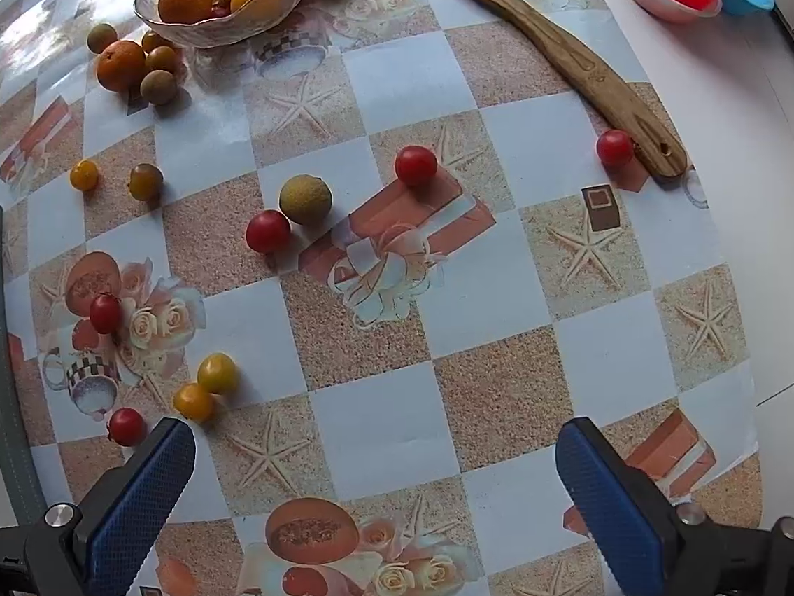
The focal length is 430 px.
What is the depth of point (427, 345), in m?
0.217
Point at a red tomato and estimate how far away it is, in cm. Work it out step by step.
Pixel: (417, 164)
Edge pixels: (394, 165), (437, 165)
Size in pixels = 437 − 394 = 43 px
Real size ≈ 2.2 cm
Depth = focal length × real size ÷ size in pixels = 430 × 2.2 ÷ 43 = 22.0 cm
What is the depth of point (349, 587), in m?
0.202
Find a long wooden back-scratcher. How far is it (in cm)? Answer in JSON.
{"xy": [662, 151], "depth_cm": 20.3}
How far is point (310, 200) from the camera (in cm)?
20.5
